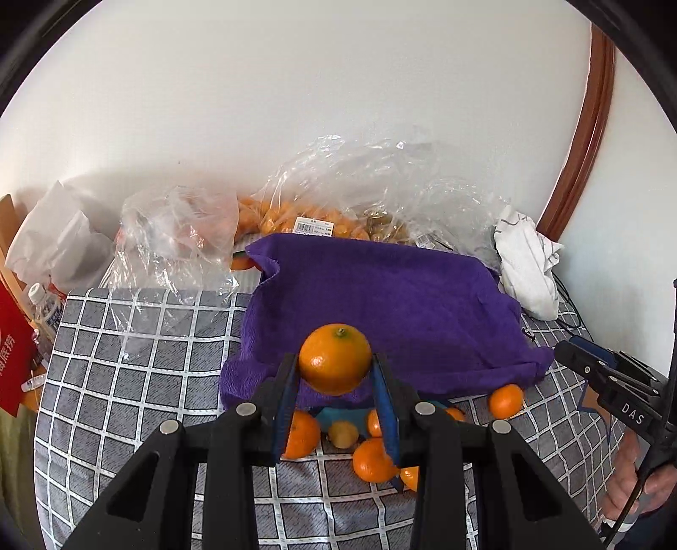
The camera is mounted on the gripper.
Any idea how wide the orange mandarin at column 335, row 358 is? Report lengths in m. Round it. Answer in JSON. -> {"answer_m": 0.03}
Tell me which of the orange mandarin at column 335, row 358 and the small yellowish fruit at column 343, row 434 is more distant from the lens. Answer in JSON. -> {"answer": "small yellowish fruit"}
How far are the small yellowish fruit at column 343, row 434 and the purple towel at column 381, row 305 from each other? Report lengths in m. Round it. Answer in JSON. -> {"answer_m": 0.17}
